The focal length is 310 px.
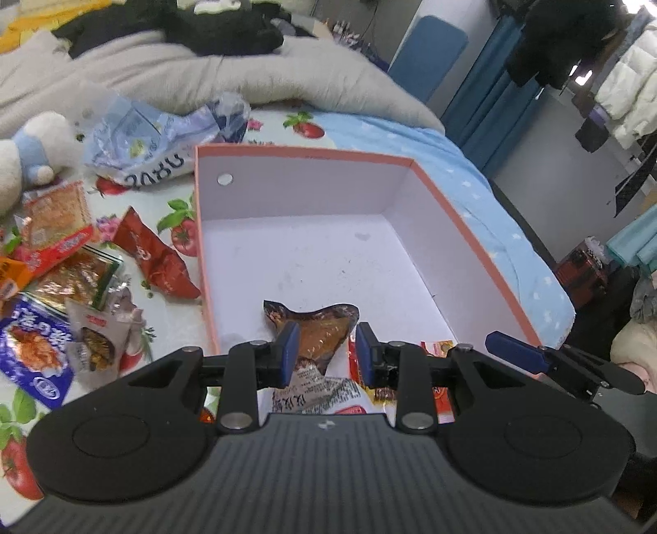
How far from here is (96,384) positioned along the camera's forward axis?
0.20 meters

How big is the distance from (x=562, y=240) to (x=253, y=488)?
234.3 centimetres

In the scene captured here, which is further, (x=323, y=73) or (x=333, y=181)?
(x=323, y=73)

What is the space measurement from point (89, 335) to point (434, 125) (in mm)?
933

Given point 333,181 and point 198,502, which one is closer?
point 198,502

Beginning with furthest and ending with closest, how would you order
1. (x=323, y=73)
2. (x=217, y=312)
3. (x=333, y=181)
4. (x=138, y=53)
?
(x=323, y=73), (x=138, y=53), (x=333, y=181), (x=217, y=312)

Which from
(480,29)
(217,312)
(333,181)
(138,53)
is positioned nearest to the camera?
(217,312)

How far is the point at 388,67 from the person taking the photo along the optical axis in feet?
5.22

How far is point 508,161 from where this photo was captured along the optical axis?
1944mm

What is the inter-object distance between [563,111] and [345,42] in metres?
1.51

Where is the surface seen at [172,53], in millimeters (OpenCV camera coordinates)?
(-350, -460, 511)

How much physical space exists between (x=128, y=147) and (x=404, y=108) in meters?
0.68

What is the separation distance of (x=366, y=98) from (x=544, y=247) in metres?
1.89

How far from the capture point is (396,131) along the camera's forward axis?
28.70 inches

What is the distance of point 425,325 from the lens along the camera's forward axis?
386 millimetres

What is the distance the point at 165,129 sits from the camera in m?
0.41

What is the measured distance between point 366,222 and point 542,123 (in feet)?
6.64

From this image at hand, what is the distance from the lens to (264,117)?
58.8 centimetres

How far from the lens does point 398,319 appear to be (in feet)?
1.25

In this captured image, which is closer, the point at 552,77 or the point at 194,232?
the point at 194,232

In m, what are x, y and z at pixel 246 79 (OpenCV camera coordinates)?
(-0.166, -0.367, 0.539)

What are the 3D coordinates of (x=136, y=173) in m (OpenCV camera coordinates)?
(-0.265, -0.118, 0.354)

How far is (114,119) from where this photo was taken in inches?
13.96
